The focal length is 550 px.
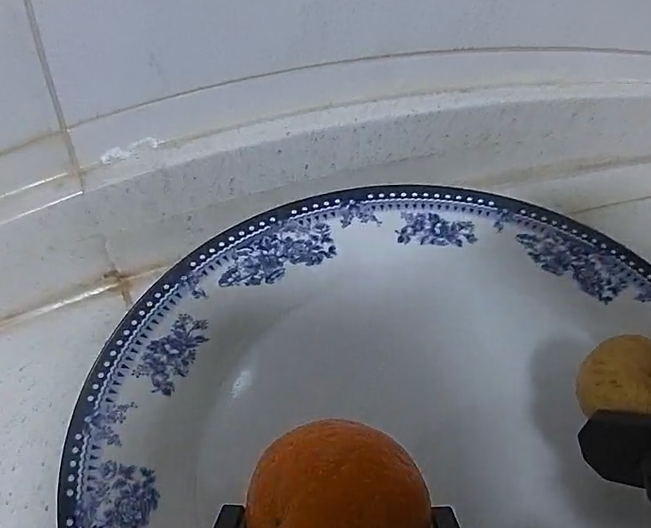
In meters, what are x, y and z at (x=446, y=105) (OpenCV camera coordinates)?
(0.047, -0.065, 0.211)

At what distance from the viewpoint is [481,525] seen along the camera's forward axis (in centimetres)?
12.6

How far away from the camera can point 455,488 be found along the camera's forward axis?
13.5 cm

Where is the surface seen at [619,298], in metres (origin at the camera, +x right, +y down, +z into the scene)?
(0.104, 0.008, 0.176)

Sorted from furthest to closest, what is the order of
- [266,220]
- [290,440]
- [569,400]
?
[266,220], [569,400], [290,440]

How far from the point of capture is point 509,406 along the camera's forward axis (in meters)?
0.15

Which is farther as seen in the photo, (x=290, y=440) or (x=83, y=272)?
(x=83, y=272)

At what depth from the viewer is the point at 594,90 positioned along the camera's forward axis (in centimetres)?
23.2

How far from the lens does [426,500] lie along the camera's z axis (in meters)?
0.10

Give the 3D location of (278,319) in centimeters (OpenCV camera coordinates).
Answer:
(-1.5, 1.8, 17.8)

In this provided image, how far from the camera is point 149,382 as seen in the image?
0.503 feet

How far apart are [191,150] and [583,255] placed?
14.6 centimetres

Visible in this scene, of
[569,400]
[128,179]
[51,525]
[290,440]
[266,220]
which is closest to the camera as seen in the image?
[290,440]

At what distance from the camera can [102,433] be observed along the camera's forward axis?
0.455 ft

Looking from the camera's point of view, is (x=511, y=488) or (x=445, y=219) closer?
(x=511, y=488)

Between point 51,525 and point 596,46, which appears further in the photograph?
point 596,46

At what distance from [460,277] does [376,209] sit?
1.62 inches

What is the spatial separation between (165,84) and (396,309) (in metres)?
0.11

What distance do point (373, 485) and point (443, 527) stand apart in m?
0.02

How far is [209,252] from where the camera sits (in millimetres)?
189

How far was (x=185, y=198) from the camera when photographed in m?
0.19

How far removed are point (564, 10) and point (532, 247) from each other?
0.374 feet
